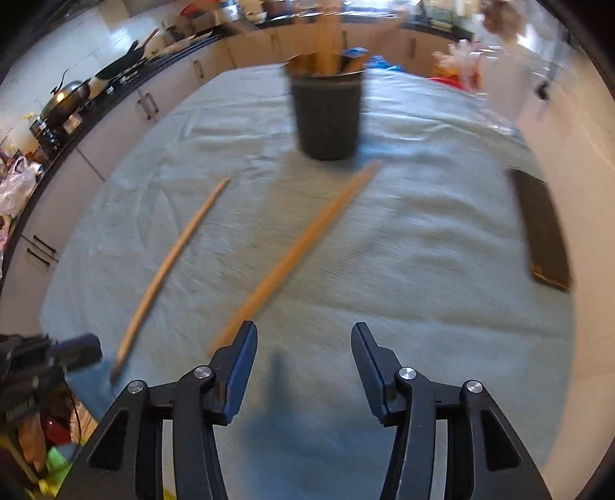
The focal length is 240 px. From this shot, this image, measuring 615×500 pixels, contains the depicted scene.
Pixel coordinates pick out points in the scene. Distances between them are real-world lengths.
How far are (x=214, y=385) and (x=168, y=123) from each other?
1.514 ft

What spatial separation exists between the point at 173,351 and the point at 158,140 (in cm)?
34.9

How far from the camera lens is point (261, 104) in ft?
0.980

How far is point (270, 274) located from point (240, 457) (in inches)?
5.48

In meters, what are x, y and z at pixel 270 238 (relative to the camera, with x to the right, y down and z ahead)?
(-0.027, -0.022, 0.190)

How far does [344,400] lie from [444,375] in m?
0.071

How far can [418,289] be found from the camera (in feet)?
0.513

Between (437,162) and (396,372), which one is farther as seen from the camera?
(437,162)

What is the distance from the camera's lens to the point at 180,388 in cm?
6.6

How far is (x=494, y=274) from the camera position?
151mm

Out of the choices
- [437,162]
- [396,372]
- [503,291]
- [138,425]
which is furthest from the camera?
[437,162]

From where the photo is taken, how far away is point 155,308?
0.175 m

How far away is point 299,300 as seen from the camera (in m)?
0.165

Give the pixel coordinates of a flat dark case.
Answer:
(540, 227)

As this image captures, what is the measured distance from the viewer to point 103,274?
0.199 metres

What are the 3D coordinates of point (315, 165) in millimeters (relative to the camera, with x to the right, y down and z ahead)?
(13, -100, 221)

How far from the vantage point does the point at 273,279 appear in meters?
0.173

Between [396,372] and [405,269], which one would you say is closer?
[396,372]
